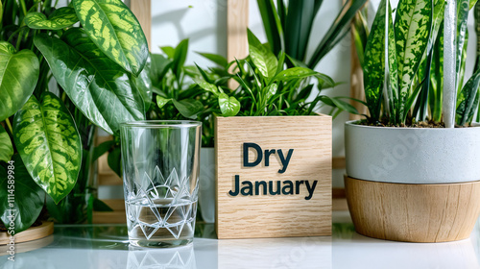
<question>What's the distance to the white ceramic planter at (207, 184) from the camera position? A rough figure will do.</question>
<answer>0.85 meters</answer>
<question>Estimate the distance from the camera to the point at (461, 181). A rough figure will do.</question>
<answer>0.76 meters</answer>
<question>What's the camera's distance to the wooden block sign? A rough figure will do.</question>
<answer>0.79 meters</answer>
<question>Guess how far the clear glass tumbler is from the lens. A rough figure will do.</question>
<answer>0.77 meters</answer>
